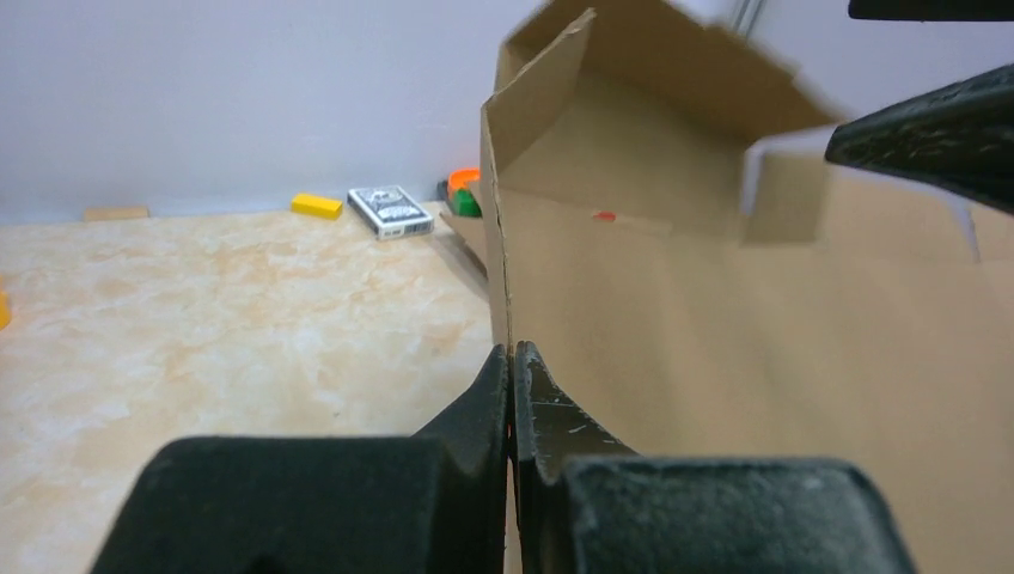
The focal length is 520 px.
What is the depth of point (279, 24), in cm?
50.1
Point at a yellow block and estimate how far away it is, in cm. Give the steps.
Pixel: (307, 203)
Edges: (292, 201), (341, 211)
Size in pixels = √((341 − 292)² + (211 − 201)²) = 50 px
Actual size ≈ 5.5 cm
Depth = focal length × actual size / size in pixels = 520 × 5.5 / 50 = 57.2 cm
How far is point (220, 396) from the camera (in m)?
0.35
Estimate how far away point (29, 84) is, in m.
0.43
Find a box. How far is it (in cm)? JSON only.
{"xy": [790, 329], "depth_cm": 25.4}
